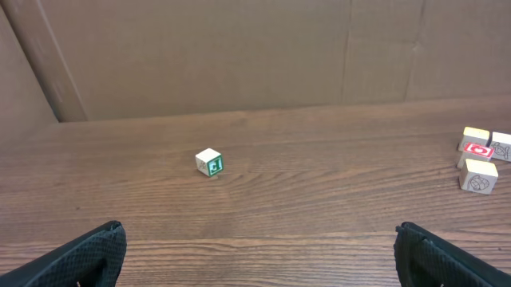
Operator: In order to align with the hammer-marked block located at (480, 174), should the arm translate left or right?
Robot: That's right.
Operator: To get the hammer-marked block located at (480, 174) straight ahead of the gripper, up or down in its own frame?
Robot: The gripper should go down.
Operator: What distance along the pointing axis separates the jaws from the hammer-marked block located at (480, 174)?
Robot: 0.197 metres.
